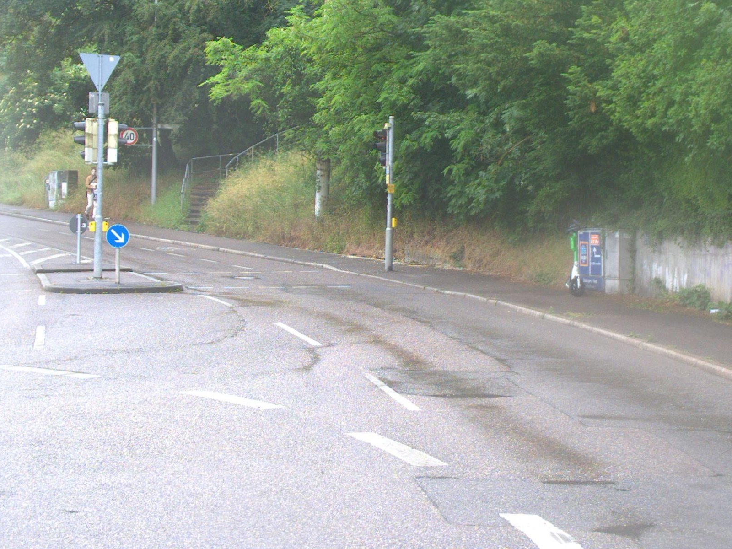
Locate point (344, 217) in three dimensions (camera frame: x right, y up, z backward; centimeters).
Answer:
(-55, 150, -4117)

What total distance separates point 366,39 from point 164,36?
721 inches

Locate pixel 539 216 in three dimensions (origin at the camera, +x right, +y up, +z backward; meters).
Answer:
(3.59, 1.20, -32.52)

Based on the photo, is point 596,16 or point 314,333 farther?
point 596,16

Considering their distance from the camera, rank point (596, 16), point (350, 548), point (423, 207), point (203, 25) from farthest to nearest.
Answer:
point (203, 25), point (423, 207), point (596, 16), point (350, 548)

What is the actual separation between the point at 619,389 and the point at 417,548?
7522 millimetres

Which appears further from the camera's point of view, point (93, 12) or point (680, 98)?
point (93, 12)

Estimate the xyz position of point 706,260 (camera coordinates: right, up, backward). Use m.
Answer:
(5.25, 0.22, -24.22)

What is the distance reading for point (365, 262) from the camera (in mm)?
35610

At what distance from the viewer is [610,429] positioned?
1218 cm

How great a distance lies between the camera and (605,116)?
80.9 ft

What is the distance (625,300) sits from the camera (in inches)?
1004

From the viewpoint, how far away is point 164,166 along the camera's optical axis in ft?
184

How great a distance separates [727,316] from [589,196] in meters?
9.34

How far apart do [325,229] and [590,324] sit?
20.6m

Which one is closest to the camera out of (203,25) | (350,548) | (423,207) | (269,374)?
(350,548)

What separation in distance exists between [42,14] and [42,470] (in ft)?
149

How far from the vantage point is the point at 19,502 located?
8.87m

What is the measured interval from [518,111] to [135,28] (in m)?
25.4

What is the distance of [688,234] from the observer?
24.9 metres

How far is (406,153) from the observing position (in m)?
33.6

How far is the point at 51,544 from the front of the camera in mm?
7662

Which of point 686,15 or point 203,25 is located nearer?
point 686,15
